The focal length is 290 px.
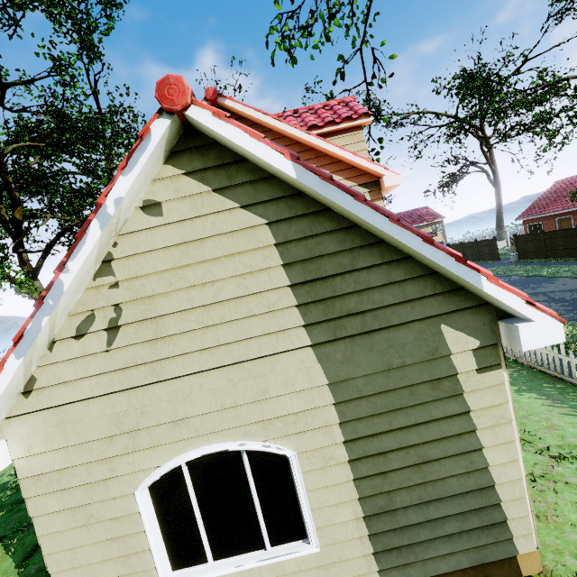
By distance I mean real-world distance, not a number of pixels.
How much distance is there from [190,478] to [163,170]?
3669mm

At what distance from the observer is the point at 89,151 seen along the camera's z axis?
20328 mm

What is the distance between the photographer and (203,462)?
11.6ft

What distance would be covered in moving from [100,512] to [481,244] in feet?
128

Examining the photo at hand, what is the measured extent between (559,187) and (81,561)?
46.2 metres

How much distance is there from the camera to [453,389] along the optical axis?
3.48 m

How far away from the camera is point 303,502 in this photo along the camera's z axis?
3.54 metres

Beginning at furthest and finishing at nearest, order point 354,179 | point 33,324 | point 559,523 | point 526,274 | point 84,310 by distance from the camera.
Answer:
point 526,274 → point 354,179 → point 559,523 → point 84,310 → point 33,324

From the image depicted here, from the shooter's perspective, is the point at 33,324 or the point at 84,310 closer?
the point at 33,324

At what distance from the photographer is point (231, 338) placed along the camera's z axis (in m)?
3.39

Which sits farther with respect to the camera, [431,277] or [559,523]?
[559,523]

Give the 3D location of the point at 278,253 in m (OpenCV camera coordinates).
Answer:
(-0.12, -0.40, 3.34)

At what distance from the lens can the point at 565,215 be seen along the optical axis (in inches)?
1150

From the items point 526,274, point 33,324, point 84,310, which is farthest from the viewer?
point 526,274

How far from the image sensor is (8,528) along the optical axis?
22.9 feet

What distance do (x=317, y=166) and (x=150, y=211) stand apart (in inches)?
236

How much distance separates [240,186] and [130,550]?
4.59m

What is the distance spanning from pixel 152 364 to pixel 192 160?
7.85ft

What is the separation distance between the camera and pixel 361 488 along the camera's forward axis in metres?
3.54

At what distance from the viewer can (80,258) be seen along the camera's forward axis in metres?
2.99

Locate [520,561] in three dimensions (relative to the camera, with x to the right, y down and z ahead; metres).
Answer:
(2.97, 3.49, 3.69)

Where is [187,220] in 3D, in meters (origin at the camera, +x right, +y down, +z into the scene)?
(-1.15, -0.78, 3.29)

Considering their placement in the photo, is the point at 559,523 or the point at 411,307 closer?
the point at 411,307
